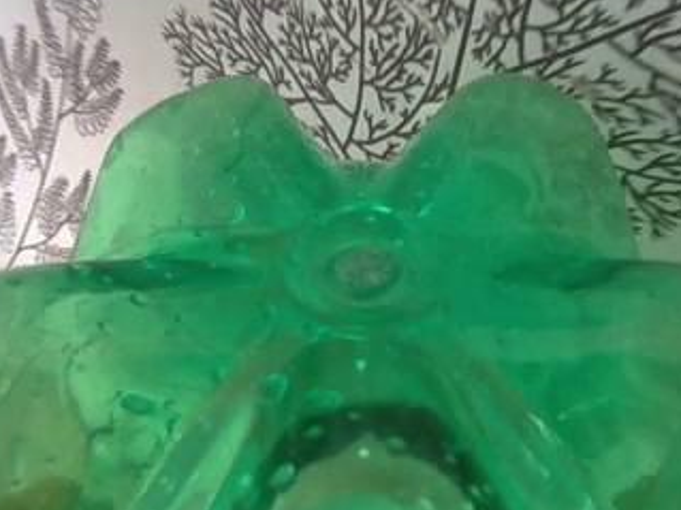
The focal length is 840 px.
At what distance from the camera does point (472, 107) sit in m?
0.087

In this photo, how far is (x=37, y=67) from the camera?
135 mm

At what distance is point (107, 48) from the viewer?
123mm

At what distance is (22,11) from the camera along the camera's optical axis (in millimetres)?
130

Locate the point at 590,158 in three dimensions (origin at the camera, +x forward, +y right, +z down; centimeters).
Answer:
(8.5, 2.5, -1.0)

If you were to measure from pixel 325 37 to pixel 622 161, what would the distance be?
3.7 centimetres

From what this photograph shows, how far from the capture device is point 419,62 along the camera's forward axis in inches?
3.67

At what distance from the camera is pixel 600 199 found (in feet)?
0.278

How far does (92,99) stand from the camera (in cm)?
13.1

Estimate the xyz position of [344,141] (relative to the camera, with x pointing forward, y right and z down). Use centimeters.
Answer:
(10.6, 0.1, -1.4)

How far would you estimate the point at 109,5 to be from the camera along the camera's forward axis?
0.386 ft

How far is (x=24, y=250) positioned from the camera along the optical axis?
0.552 ft

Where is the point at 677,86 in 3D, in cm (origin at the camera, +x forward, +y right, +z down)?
(7.8, 3.2, -1.6)

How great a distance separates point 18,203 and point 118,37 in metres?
0.055

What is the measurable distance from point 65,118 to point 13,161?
0.073 ft
